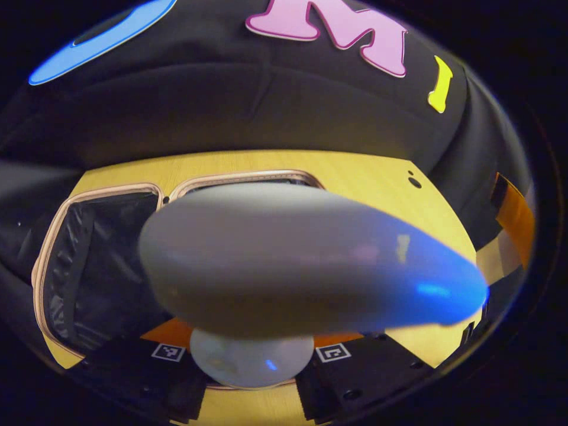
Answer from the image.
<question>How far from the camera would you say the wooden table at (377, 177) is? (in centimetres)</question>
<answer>48.1 centimeters</answer>
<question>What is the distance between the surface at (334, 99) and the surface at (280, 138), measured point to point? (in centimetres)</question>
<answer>16.6 centimeters</answer>
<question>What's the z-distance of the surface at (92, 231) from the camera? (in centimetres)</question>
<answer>17.9 centimeters</answer>
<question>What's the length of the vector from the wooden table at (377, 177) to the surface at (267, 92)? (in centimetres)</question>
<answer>37.8 centimeters</answer>
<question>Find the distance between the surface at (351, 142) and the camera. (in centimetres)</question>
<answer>46.3 centimeters</answer>
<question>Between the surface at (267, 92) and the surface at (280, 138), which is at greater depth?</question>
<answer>the surface at (280, 138)</answer>
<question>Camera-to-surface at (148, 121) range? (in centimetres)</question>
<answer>24.8 centimeters</answer>
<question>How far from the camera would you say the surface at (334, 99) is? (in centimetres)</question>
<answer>31.3 centimeters</answer>
